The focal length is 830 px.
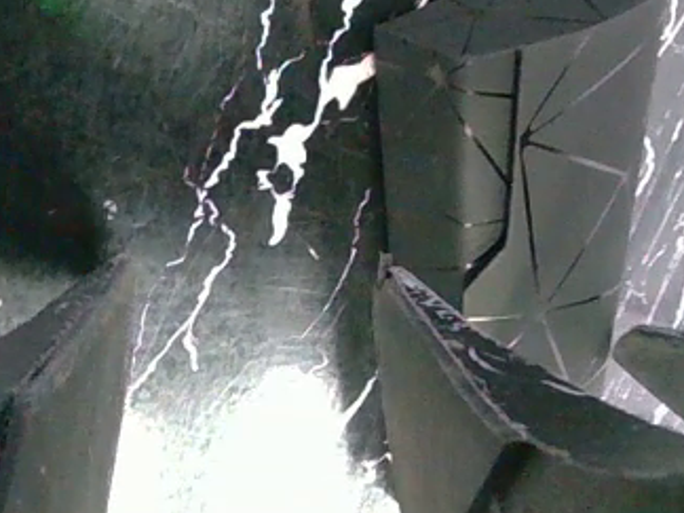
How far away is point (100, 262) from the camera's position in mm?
148

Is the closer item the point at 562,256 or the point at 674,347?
the point at 562,256

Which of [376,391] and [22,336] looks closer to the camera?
[22,336]

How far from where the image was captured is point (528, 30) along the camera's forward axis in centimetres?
14.9

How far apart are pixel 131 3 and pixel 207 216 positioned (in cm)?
4.6

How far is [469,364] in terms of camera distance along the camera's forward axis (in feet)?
0.33

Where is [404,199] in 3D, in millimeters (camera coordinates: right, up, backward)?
(13, 12, -175)

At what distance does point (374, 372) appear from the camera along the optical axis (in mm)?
218

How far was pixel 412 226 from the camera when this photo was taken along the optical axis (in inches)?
6.97

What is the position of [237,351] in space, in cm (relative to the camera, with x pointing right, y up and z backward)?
(-2.3, -2.1, -18.2)

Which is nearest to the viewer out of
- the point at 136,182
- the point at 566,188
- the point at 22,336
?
the point at 22,336

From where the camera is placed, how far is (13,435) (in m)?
0.08

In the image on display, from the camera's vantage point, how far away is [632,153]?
177mm

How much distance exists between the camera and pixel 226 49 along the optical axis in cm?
14.3

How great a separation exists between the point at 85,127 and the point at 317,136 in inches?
1.99

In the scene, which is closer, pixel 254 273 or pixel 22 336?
pixel 22 336

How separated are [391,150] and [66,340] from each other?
0.09m

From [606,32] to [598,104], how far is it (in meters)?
0.01

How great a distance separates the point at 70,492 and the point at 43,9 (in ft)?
0.23

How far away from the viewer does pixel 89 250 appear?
0.477 feet

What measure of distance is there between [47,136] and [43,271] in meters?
0.03

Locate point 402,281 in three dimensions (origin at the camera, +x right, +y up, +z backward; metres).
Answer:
(0.010, -0.004, -0.138)

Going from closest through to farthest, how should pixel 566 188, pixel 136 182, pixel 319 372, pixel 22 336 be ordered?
pixel 22 336
pixel 136 182
pixel 566 188
pixel 319 372
